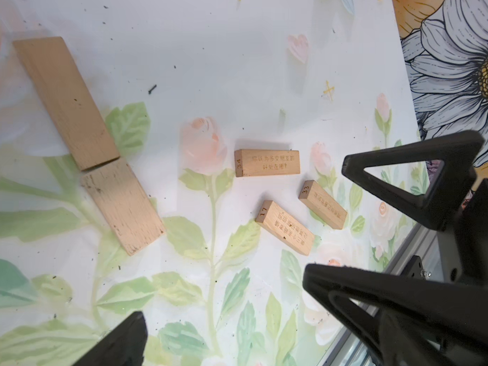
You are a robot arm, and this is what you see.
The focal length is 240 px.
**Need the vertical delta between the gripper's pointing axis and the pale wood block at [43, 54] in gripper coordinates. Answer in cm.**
up by 9.2

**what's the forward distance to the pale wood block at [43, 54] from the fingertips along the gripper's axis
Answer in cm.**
10.0

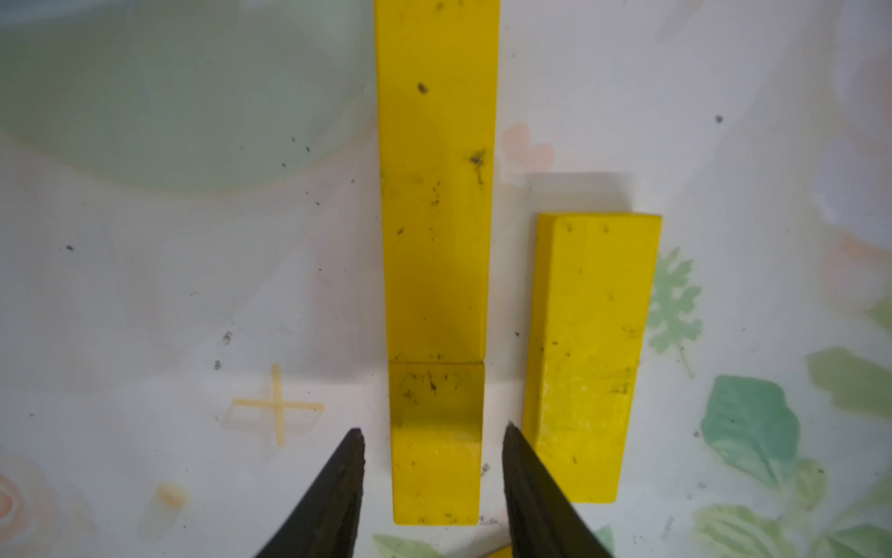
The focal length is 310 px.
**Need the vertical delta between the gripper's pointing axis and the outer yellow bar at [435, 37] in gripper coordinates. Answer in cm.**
up by 10.1

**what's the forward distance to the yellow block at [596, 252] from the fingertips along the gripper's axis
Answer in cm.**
1.6

